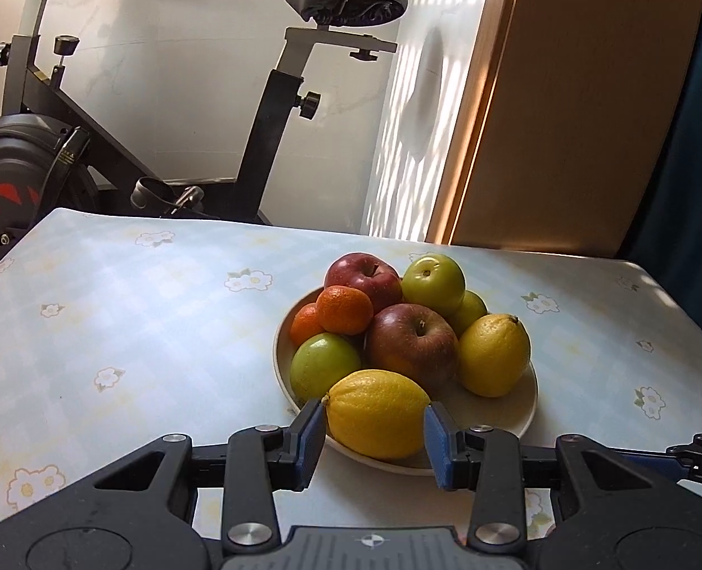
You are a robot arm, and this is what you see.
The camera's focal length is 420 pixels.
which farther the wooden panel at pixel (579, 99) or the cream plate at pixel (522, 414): The wooden panel.
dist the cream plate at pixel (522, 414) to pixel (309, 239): 29.9 cm.
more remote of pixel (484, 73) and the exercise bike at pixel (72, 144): The exercise bike at pixel (72, 144).
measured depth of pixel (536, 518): 21.9 cm.
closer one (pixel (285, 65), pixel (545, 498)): Pixel (545, 498).
